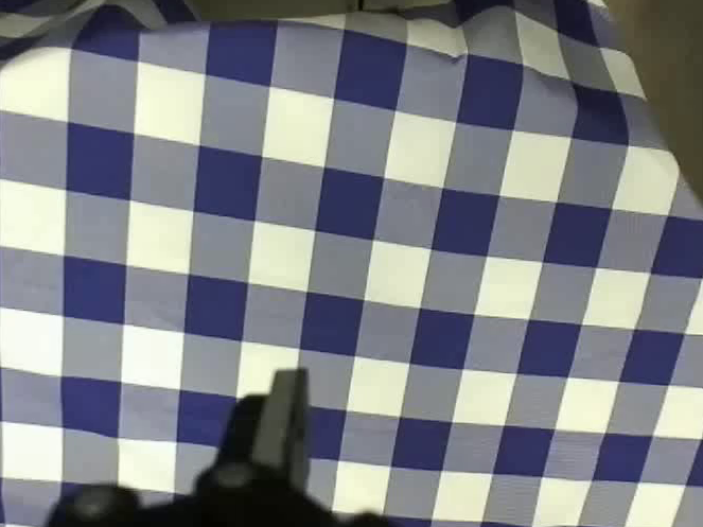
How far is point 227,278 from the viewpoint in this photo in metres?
0.526

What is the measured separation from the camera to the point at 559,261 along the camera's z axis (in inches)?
21.24

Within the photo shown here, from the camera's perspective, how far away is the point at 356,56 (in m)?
0.488

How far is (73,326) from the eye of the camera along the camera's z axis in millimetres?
530

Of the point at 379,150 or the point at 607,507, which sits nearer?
the point at 379,150

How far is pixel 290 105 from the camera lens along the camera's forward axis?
0.492 m

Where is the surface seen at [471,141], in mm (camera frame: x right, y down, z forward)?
(78, -79, 508)

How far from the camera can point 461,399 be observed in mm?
570

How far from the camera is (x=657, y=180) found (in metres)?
0.526

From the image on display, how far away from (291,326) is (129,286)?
0.111m

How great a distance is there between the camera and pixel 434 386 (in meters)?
0.566

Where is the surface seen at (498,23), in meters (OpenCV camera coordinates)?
(0.095, -0.154, 0.511)

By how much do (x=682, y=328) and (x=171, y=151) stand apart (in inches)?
15.01

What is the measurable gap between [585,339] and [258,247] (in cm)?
24.6

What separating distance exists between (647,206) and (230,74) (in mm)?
291

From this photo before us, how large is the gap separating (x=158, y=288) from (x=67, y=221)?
0.071m

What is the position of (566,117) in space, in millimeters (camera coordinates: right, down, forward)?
(140, -95, 509)

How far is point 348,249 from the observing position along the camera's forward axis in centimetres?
52.6

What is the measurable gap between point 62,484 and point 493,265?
0.350m

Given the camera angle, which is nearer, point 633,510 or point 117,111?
point 117,111
